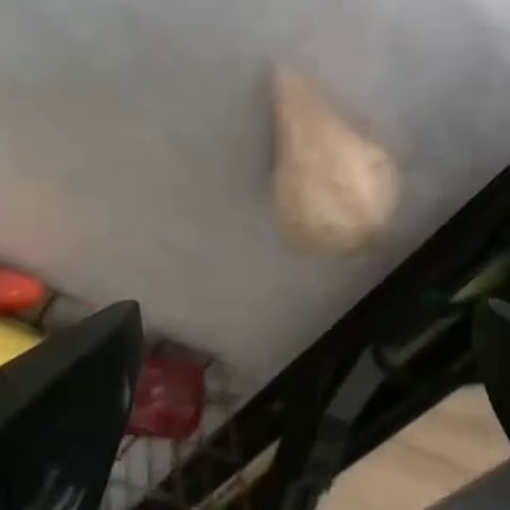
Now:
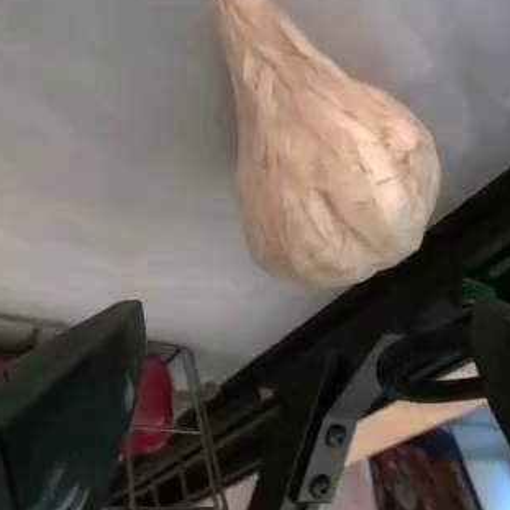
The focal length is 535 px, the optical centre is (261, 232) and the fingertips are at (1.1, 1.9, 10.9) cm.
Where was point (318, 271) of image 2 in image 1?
[322, 229]
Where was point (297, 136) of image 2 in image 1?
[314, 152]
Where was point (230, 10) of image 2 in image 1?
[283, 89]
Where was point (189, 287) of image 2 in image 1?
[232, 295]
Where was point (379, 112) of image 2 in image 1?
[362, 144]
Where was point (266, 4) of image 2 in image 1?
[303, 86]
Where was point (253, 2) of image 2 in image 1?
[296, 85]
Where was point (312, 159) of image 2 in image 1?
[320, 163]
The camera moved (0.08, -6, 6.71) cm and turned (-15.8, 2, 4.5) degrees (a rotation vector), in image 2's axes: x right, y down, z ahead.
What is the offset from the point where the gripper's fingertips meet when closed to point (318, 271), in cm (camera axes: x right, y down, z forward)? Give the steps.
In image 1: (322, 229)
Lens distortion: small
With the camera's turn undone = (322, 229) rotated by (15.8, -2, -4.5) degrees = (299, 73)
Shift in y = 73 - 271 = -198 px
Pixels from centre = 73 - 232 = -159 px
Depth = (focal length * move down - pixels from centre * move ahead) / shift = (535 * (-6) - (-159) * 6.71) / (-198) = (-3210 - (-1066.89)) / (-198) = -2143.11 / (-198) = 10.8 cm
Right of the camera = (x - centre x) * depth / focal length = (318 - 261) * 10.8 / 535 = 1.2 cm
Down from the camera = (y - centre y) * depth / focal length = (271 - 232) * 10.8 / 535 = 0.8 cm
From the fingertips = (right, down, depth) - fingertips = (1.2, 0.8, 10.8) - (1.1, 1.9, 10.9) = (0.1, -1.1, -0.1) cm
Would the fingertips close on that exact spot? maybe
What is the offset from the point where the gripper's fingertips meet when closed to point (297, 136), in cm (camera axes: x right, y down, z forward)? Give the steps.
In image 1: (314, 152)
Lens distortion: small
With the camera's turn undone = (314, 152) rotated by (15.8, -2, -4.5) degrees = (286, -13)
Shift in y = -13 - 136 = -149 px
Pixels from centre = -13 - 232 = -245 px
Depth = (focal length * move down - pixels from centre * move ahead) / shift = (535 * (-6) - (-245) * 6.71) / (-149) = (-3210 - (-1643.95)) / (-149) = -1566.05 / (-149) = 10.5 cm
Right of the camera = (x - centre x) * depth / focal length = (297 - 261) * 10.5 / 535 = 0.7 cm
Down from the camera = (y - centre y) * depth / focal length = (136 - 232) * 10.5 / 535 = -1.9 cm
From the fingertips = (right, down, depth) - fingertips = (0.7, -1.9, 10.5) - (1.1, 1.9, 10.9) = (-0.4, -3.8, -0.4) cm
Would the fingertips close on that exact spot? no
